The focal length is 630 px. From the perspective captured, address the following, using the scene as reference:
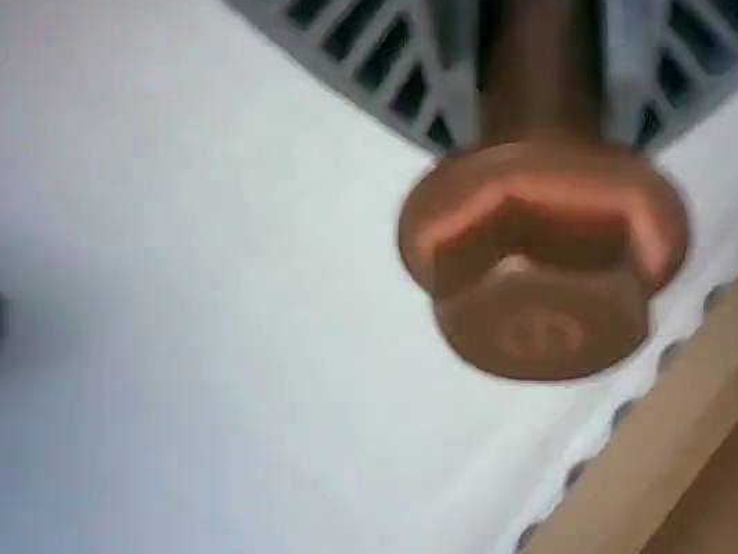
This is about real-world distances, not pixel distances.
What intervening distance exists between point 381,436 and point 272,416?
0.046m

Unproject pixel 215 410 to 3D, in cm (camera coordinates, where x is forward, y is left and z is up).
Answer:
(26.2, 6.4, -5.6)

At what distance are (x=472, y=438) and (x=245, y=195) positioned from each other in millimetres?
130

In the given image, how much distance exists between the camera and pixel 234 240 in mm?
251

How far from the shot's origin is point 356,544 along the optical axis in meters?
0.259

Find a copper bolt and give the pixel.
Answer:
(543, 255)

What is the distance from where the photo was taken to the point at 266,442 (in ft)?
0.853

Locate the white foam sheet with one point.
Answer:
(143, 306)

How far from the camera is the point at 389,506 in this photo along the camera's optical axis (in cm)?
25.5

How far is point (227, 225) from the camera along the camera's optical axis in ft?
0.824

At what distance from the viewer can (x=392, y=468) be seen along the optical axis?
0.252 meters

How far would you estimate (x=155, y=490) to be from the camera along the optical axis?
10.70 inches

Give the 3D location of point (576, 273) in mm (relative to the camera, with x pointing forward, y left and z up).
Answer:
(67, -22, 0)

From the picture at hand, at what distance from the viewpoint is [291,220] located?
0.246 meters

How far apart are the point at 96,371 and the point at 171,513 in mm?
69

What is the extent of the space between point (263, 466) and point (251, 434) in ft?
0.047
